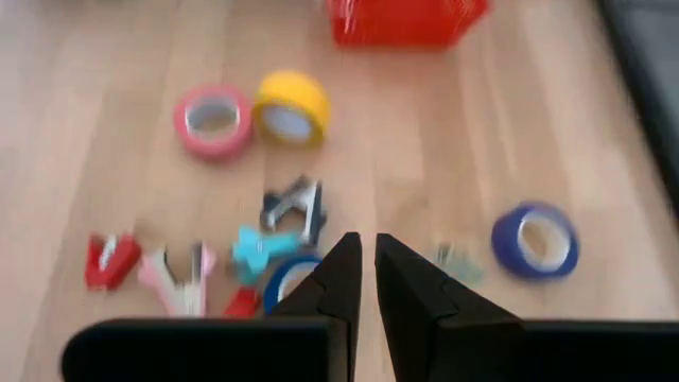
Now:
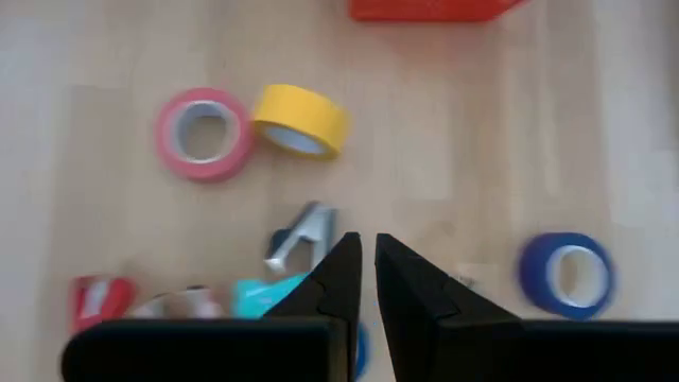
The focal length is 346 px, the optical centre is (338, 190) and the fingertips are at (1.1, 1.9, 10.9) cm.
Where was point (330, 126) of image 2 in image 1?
[316, 105]
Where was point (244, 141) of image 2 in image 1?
[245, 126]
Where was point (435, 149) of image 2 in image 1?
[408, 140]
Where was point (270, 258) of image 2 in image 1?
[263, 218]
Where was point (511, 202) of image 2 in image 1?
[480, 182]
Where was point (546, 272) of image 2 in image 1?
[517, 240]
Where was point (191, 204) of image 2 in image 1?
[199, 178]
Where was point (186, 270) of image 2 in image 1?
[191, 228]
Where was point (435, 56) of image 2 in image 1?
[404, 74]
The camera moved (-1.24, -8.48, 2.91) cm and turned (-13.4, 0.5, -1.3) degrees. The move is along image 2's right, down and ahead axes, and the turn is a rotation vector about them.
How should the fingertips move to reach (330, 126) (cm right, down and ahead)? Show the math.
In image 1: (316, 105)
Lens distortion: small
Without the rotation = (316, 105) rotated by (13.4, -0.5, 1.3) degrees = (314, 12)
Parallax in y = 12 - 126 = -114 px
Pixels from centre = 12 - 190 = -178 px
Depth = (focal length * move down - pixels from centre * move ahead) / parallax = (346 * (-8.48) - (-178) * 2.91) / (-114) = (-2934.08 - (-517.98)) / (-114) = -2416.1 / (-114) = 21.2 cm
Right of the camera = (x - centre x) * depth / focal length = (330 - 338) * 21.2 / 346 = -0.5 cm
Down from the camera = (y - centre y) * depth / focal length = (126 - 190) * 21.2 / 346 = -3.9 cm
Offset = (right, down, depth) - fingertips = (-0.5, -3.9, 21.2) - (1.1, 1.9, 10.9) = (-1.6, -5.8, 10.3) cm
If I closed now, would that point be between the fingertips? no
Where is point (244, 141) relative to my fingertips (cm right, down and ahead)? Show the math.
In image 1: (245, 126)
Lens distortion: small
Without the rotation = (245, 126) rotated by (13.4, -0.5, 1.3) degrees = (237, 34)
Parallax in y = 34 - 141 = -107 px
Pixels from centre = 34 - 190 = -156 px
Depth = (focal length * move down - pixels from centre * move ahead) / parallax = (346 * (-8.48) - (-156) * 2.91) / (-107) = (-2934.08 - (-453.96)) / (-107) = -2480.12 / (-107) = 23.2 cm
Right of the camera = (x - centre x) * depth / focal length = (244 - 338) * 23.2 / 346 = -6.3 cm
Down from the camera = (y - centre y) * depth / focal length = (141 - 190) * 23.2 / 346 = -3.3 cm
Offset = (right, down, depth) - fingertips = (-6.3, -3.3, 23.2) - (1.1, 1.9, 10.9) = (-7.4, -5.2, 12.3) cm
If I closed now, would that point be between the fingertips? no
